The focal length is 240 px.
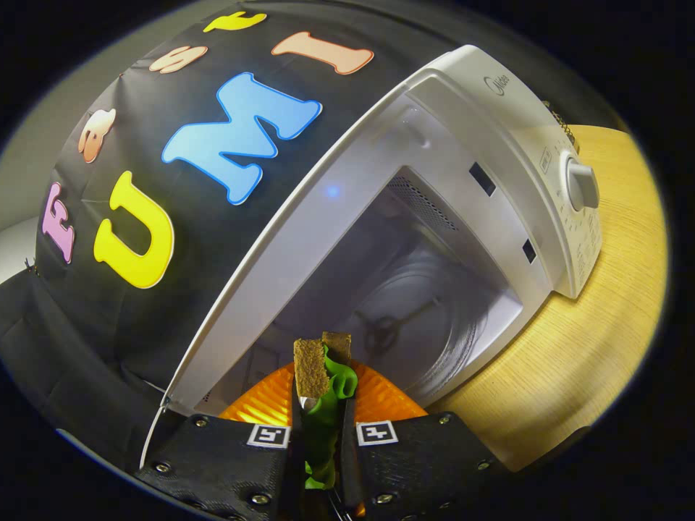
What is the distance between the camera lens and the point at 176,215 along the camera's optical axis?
1.550 feet

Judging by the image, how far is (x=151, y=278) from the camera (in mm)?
490

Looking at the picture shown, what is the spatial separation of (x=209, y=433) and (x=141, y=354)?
847 millimetres

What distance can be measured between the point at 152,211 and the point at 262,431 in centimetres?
66.2

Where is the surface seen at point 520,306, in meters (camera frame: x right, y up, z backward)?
(0.156, -0.044, -0.166)

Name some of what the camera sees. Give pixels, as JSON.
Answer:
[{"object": "open microwave", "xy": [476, 166]}]

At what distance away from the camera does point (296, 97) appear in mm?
437

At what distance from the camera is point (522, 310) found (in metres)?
0.165

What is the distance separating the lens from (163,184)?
17.51 inches

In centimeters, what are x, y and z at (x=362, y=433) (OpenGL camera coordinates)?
(0.7, -6.6, -5.9)

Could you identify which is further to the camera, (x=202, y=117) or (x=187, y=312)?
(x=187, y=312)

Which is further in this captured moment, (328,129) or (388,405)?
(328,129)

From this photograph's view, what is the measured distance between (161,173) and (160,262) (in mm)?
277

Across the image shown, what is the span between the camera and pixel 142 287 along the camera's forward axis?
487 millimetres

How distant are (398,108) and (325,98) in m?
0.527

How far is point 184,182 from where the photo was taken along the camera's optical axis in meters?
0.456

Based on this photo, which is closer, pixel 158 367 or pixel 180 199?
pixel 180 199

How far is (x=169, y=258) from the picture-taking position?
0.492 metres
